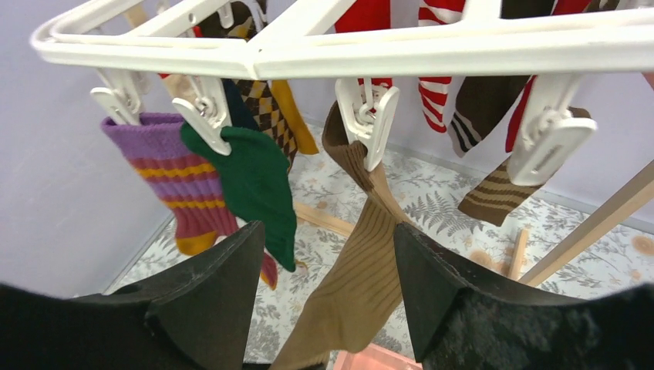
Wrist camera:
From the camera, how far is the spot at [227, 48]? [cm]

15.7 cm.

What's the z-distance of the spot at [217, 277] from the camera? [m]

Around 0.089 m.

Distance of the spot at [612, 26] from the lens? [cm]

Its depth is about 9.8 cm.

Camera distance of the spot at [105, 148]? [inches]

Approximately 22.9 in.

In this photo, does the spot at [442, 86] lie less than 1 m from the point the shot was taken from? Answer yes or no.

Yes

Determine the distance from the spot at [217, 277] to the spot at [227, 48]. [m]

Roughly 0.114 m in a straight line.

